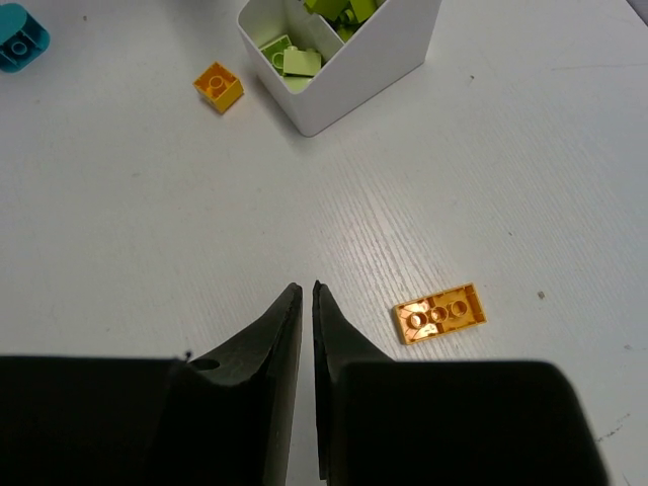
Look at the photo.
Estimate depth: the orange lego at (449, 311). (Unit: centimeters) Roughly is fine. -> 31 centimeters
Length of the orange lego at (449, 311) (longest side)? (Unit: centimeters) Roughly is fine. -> 7 centimeters
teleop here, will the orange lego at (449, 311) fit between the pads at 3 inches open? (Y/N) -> Y
